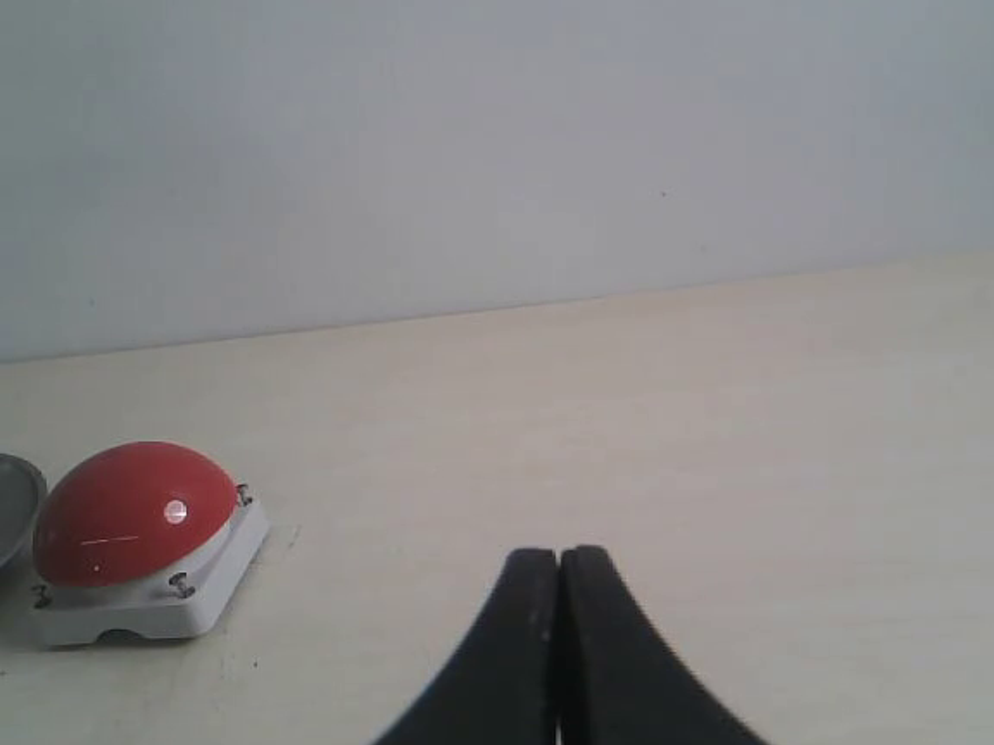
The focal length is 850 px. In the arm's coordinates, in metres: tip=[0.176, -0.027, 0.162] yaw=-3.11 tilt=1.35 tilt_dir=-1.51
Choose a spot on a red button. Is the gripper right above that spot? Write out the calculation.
Red button: pixel (135, 513)
Spot straight below the gripper: below the image
Gap right in the image ≈ -0.202 m
Gap up in the image ≈ 0.208 m
Image right, in the arm's axes = (cos(yaw), sin(yaw)) = (cos(-3.11), sin(-3.11)) = (-1.000, -0.032)
Image up, in the arm's axes = (-sin(yaw), cos(yaw)) = (0.032, -1.000)
Move = gap right × image right + gap up × image up = -0.202 × (-1.000, -0.032) + 0.208 × (0.032, -1.000) = (0.209, -0.202) m
Target = tip + move = (0.176, -0.027) + (0.209, -0.202) = (0.385, -0.229) m
Distance to move = √(0.209² + (-0.202)²) = 0.291 m
Lined up (within 0.02 m)? 0.291 ≥ 0.02, so no
